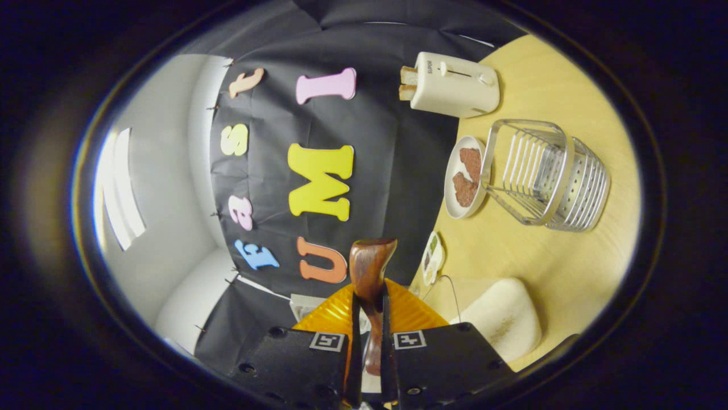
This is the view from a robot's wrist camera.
What distance separates point 269,263 from the camera (inches)? Number only. -> 41.1
Guess how far the wooden spoon at 369,273 is from the lens. (in inches) Number only. -> 4.5
What's the depth of point 386,157 in this frame (inches)? Number only. -> 26.3
What depth would a depth sensor at the camera report for point 349,145 (inches)? Number only. -> 26.7
